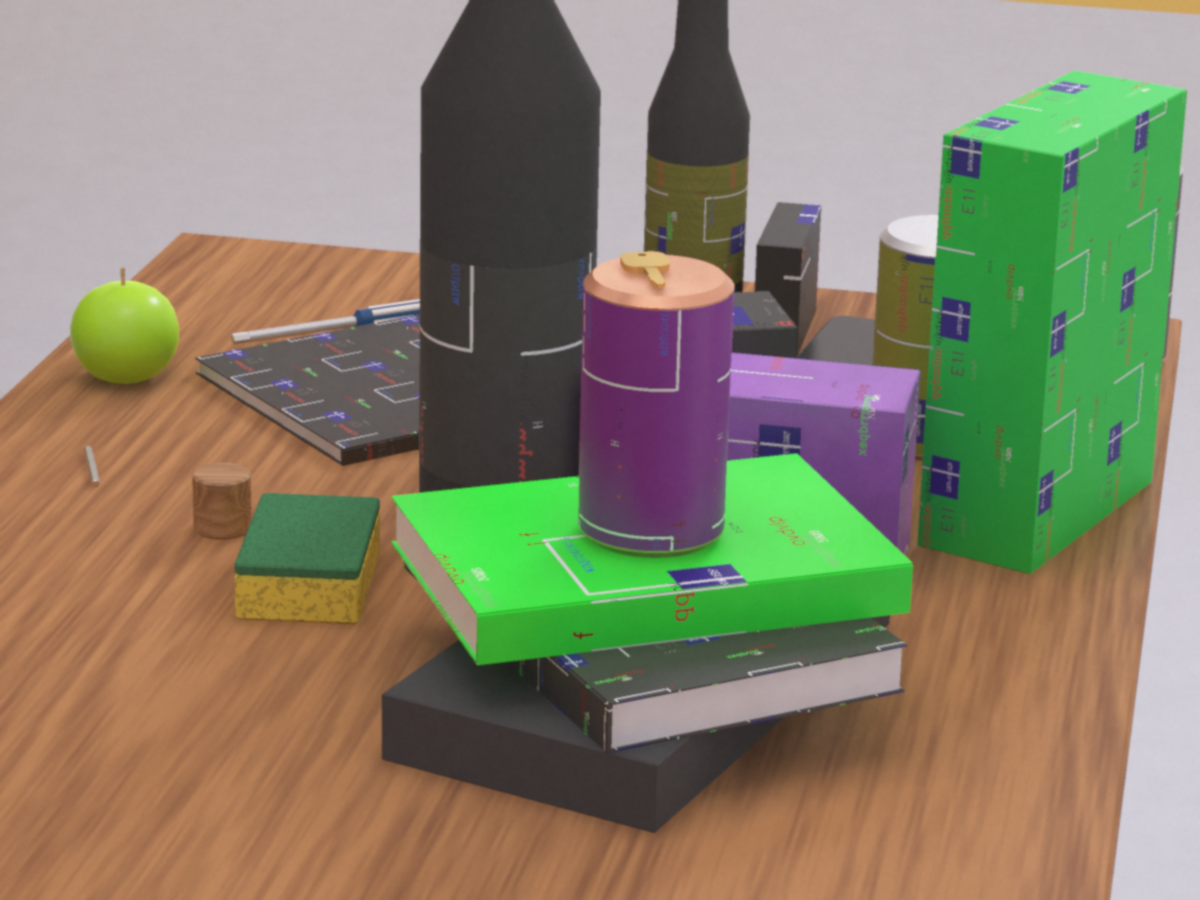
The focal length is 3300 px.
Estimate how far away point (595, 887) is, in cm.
134.3
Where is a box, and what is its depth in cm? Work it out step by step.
Location: (1048, 316)
Edge pixels: (1023, 572), (1069, 73)
Span in the image = √((1069 − 1023)² + (572 − 73)²) = 501 px
Actual span ≈ 26.3 cm
Distance from the camera = focal length × actual span ÷ span in the image = 3300 × 26.3 ÷ 501 = 173.2 cm
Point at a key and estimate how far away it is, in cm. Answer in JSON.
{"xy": [647, 265], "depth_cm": 144.4}
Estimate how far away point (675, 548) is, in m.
1.455
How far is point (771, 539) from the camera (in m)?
1.482
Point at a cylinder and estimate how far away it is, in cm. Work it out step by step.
Location: (221, 500)
Edge pixels: (222, 463), (222, 538)
Span in the image = 538 − 463 = 75 px
Actual span ≈ 3.9 cm
Distance from the camera = focal length × actual span ÷ span in the image = 3300 × 3.9 ÷ 75 = 171.6 cm
